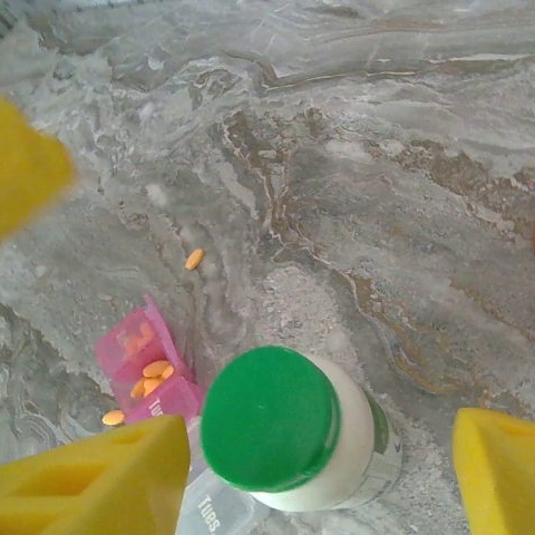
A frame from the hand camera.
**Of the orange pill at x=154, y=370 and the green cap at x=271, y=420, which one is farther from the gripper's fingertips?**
The orange pill

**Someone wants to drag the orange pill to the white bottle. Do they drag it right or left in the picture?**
Right

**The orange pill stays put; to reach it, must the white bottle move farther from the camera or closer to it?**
Farther

